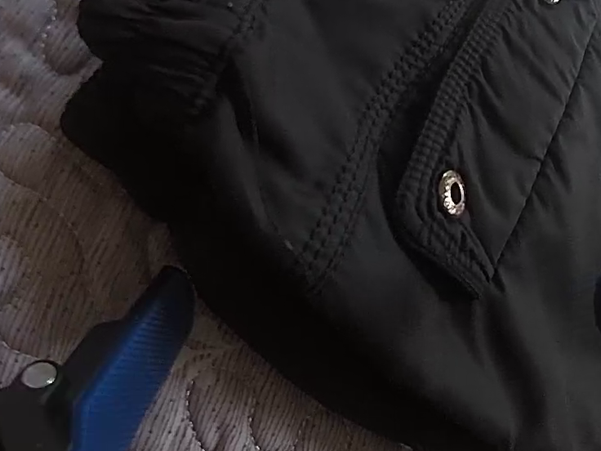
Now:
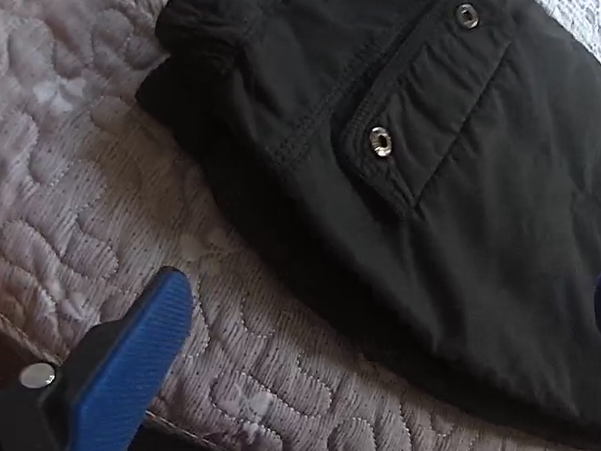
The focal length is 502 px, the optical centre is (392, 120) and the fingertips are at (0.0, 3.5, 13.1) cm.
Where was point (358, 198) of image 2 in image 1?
[421, 281]
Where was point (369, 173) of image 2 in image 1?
[439, 248]
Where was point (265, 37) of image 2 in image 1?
[267, 30]
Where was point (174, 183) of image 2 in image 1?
[131, 257]
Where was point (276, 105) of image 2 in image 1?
[294, 157]
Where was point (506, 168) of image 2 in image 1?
[595, 201]
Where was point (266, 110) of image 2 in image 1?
[278, 168]
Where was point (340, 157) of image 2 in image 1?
[398, 228]
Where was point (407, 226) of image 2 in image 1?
[482, 307]
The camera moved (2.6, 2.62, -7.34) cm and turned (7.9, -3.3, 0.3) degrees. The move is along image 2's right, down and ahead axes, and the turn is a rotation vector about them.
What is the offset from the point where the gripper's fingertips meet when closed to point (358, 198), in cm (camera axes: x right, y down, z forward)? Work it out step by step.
Match in image 1: (421, 281)
Lens distortion: small
Without the rotation = (421, 281) rotated by (-7.9, 3.3, -0.3) degrees = (454, 362)
Disparity in y = 362 - 198 = 164 px
Pixels from centre = 362 - 120 = 242 px
Depth = (focal length × move down - pixels from centre × move ahead) / disparity = (502 × 2.62 - 242 × (-7.34)) / 164 = (1315.24 - (-1776.28)) / 164 = 3091.52 / 164 = 18.9 cm
Right of the camera = (x - centre x) × depth / focal length = (358 - 392) × 18.9 / 502 = -1.3 cm
Down from the camera = (y - centre y) × depth / focal length = (198 - 120) × 18.9 / 502 = 2.9 cm
Offset = (right, down, depth) - fingertips = (-1.3, 2.9, 18.9) - (0.0, 3.5, 13.1) = (-1.3, -0.6, 5.8) cm
Would closing now pinch that exact spot? no
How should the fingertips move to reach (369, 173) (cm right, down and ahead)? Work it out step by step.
Match in image 1: (439, 248)
Lens distortion: small
Without the rotation = (439, 248) rotated by (-7.9, 3.3, -0.3) degrees = (472, 326)
Disparity in y = 326 - 173 = 153 px
Pixels from centre = 326 - 120 = 206 px
Depth = (focal length × move down - pixels from centre × move ahead) / disparity = (502 × 2.62 - 206 × (-7.34)) / 153 = (1315.24 - (-1512.04)) / 153 = 2827.28 / 153 = 18.5 cm
Right of the camera = (x - centre x) × depth / focal length = (369 - 392) × 18.5 / 502 = -0.8 cm
Down from the camera = (y - centre y) × depth / focal length = (173 - 120) × 18.5 / 502 = 2.0 cm
Offset = (right, down, depth) - fingertips = (-0.8, 2.0, 18.5) - (0.0, 3.5, 13.1) = (-0.8, -1.5, 5.4) cm
Would closing now pinch that exact spot? no
